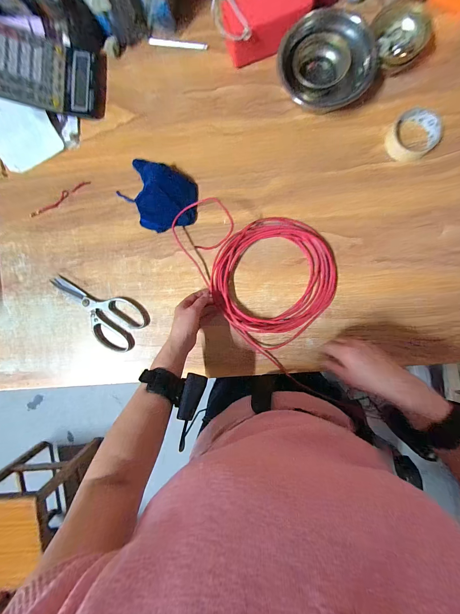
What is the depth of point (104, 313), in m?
0.52
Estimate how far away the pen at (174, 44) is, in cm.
52.2
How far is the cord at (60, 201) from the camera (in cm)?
53.2
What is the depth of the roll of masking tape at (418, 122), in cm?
47.1
